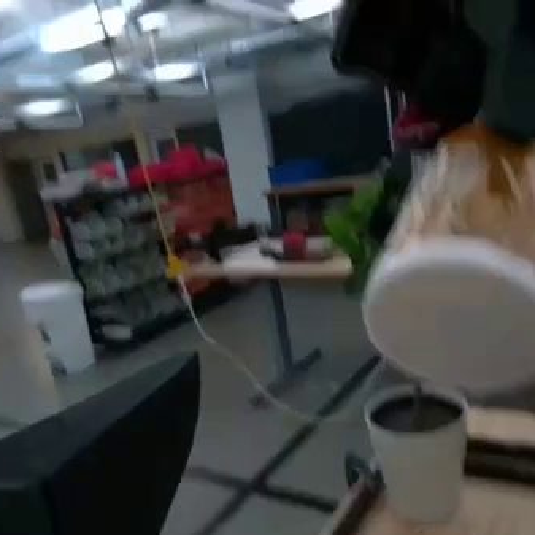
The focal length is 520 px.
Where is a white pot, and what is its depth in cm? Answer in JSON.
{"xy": [419, 458], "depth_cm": 62.6}
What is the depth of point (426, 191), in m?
0.138
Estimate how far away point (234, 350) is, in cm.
384.3
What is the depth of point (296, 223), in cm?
538.0
